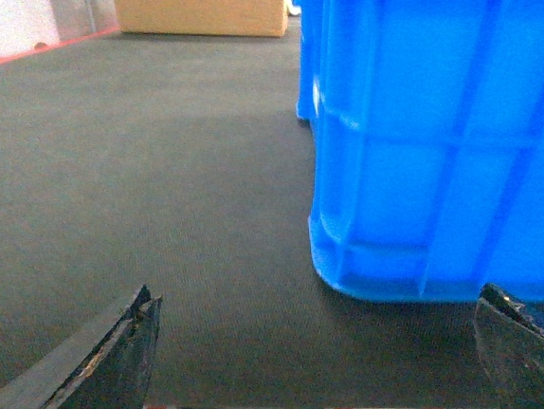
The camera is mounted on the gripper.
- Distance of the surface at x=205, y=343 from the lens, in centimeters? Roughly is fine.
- 19 cm
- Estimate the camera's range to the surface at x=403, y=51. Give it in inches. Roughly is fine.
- 5 in
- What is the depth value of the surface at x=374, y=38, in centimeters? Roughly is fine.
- 13 cm
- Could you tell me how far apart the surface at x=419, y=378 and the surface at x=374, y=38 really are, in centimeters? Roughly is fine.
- 15 cm
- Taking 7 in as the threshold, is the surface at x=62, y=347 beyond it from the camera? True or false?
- false
